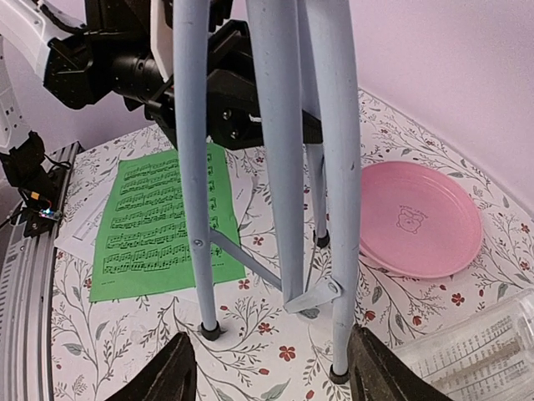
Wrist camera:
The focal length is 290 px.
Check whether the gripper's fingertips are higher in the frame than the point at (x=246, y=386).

Yes.

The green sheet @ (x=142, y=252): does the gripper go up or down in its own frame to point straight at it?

It's down.

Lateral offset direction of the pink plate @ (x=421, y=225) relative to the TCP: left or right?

Right, no doubt.

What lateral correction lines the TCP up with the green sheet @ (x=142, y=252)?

It's 16.8 centimetres to the left.

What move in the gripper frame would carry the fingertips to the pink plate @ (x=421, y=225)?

It's 20.1 centimetres to the right, 8.7 centimetres down and 22.7 centimetres forward in the gripper's frame.

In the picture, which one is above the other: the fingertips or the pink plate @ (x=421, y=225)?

In the picture, the pink plate @ (x=421, y=225) is above the fingertips.

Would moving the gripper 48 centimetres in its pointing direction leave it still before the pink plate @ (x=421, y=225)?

No.

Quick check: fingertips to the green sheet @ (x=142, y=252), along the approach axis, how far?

Around 22.5 centimetres to go.

